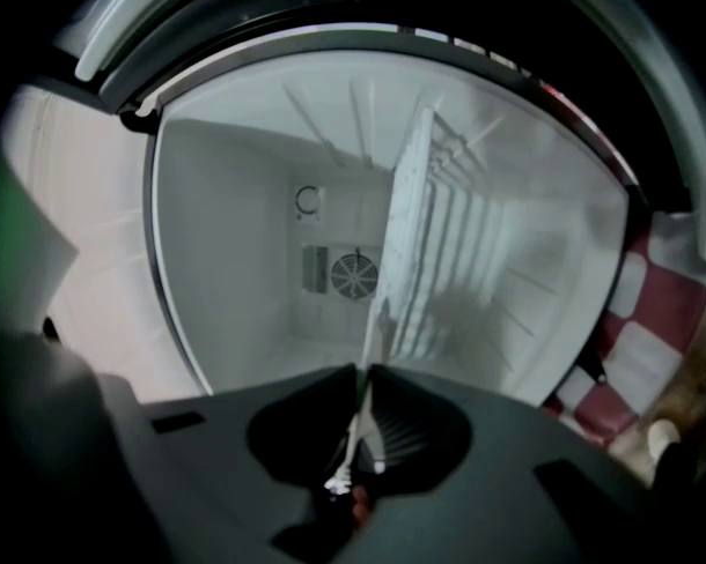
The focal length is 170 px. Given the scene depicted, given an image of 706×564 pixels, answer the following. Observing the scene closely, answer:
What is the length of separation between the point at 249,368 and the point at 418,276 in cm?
31.4

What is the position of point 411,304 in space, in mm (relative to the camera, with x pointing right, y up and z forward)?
(109, -42, 313)

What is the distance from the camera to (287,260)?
306 millimetres

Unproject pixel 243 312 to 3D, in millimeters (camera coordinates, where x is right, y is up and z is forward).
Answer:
(-148, -41, 214)

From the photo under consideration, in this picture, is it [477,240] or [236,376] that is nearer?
[236,376]

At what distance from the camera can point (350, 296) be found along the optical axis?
1.011 ft

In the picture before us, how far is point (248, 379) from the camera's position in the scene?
226 millimetres

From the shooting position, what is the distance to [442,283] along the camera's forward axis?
0.959 ft

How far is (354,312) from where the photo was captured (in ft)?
1.077

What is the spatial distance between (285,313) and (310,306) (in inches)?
2.11

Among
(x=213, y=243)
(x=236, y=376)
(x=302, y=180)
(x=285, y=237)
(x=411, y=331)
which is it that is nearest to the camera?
(x=213, y=243)

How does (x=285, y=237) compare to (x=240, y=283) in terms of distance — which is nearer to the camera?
(x=240, y=283)

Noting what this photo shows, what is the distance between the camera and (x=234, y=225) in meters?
0.174

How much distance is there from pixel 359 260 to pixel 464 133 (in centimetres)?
21.9

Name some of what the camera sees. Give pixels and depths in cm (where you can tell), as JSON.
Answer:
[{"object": "round fan grille", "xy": [354, 276], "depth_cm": 29.1}, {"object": "wire shelf", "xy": [406, 208]}]

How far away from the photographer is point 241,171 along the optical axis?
0.159 m

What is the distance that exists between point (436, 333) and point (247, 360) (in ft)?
1.126

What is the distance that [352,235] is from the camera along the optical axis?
27.8 centimetres
